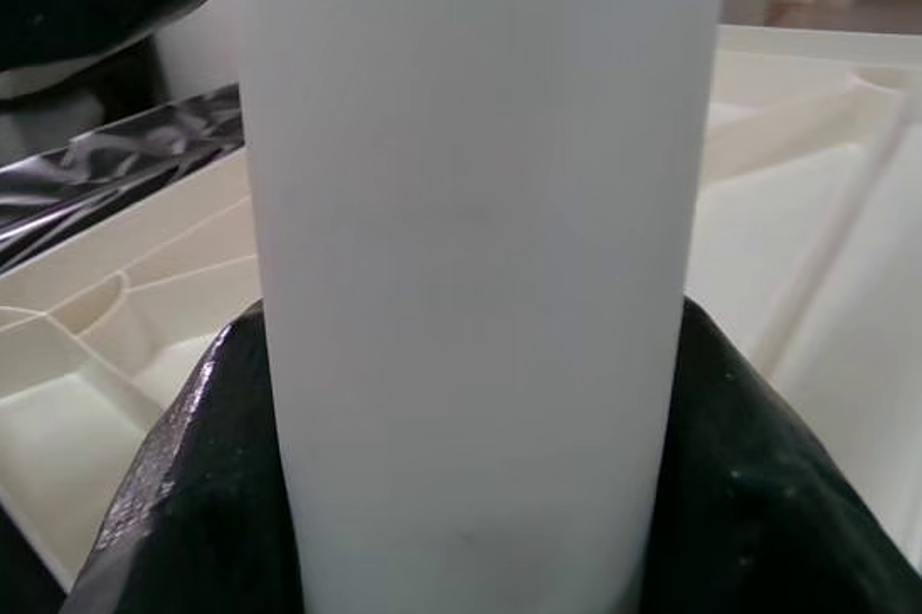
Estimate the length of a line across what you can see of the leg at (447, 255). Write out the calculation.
True size ≈ 3.7 cm
Edge pixels: (259, 255), (687, 255)
Apparent size = 687 − 259 = 428 px
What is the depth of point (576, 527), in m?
0.057
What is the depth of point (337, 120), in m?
0.053
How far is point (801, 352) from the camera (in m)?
0.175
